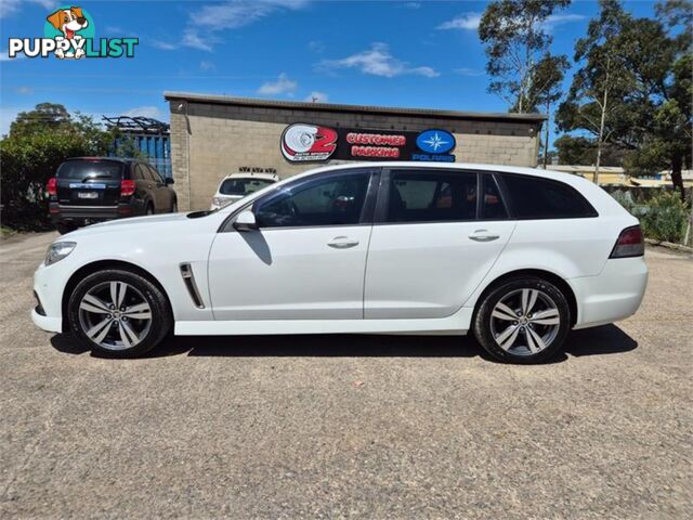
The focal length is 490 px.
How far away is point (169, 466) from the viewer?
2.56m

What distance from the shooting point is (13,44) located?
1282 centimetres

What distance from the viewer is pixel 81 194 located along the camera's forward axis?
926 cm

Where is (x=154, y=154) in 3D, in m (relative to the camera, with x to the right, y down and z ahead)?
(-9.13, -5.01, 23.11)

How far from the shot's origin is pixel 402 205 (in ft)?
12.8

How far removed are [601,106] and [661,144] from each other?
4.73 meters

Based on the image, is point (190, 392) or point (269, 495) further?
point (190, 392)

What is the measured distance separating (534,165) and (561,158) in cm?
4342

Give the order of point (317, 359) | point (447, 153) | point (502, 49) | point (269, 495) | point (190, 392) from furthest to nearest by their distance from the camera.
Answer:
point (502, 49)
point (447, 153)
point (317, 359)
point (190, 392)
point (269, 495)

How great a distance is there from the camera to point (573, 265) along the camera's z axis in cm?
388

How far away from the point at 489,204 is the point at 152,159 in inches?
866

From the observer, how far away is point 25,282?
6.59m

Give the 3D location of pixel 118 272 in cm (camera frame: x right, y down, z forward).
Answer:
(-177, 10, 379)

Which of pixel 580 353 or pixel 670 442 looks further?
pixel 580 353

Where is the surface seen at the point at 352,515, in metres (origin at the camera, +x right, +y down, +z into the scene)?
(0.03, 1.17, 2.23)

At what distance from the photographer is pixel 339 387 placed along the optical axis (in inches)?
138

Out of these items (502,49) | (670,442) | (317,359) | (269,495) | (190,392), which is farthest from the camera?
(502,49)

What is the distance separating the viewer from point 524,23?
101 feet

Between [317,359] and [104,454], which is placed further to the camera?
[317,359]

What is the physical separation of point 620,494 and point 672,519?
22 cm

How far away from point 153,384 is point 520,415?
8.31 feet

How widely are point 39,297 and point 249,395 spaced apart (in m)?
1.96

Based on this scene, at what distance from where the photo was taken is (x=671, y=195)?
13375 millimetres
